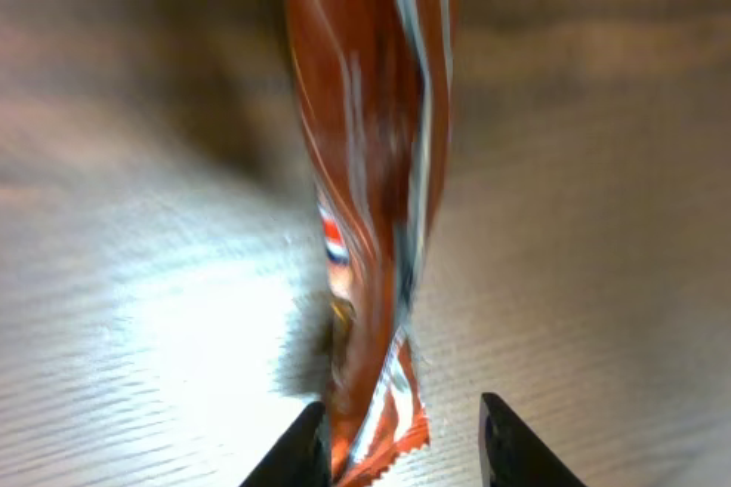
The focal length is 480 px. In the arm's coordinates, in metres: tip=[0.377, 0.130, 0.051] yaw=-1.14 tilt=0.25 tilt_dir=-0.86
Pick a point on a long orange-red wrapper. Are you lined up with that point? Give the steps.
Long orange-red wrapper: pixel (372, 45)
Spot straight below the gripper: (353, 332)
Error right in the picture ≈ 0.005 m
Error up in the picture ≈ 0.074 m
Picture right, in the arm's axes = (cos(yaw), sin(yaw)) = (cos(-1.14), sin(-1.14)) = (0.418, -0.909)
Picture up, in the arm's axes = (-sin(yaw), cos(yaw)) = (0.909, 0.418)
Move = error right × picture right + error up × picture up = 0.005 × (0.418, -0.909) + 0.074 × (0.909, 0.418) = (0.069, 0.026) m
New position = tip + move = (0.377, 0.130) + (0.069, 0.026) = (0.446, 0.156) m
Length of the move = √(0.069² + 0.026²) = 0.074 m
Lined up (within 0.02 m)? 0.074 ≥ 0.02, so no
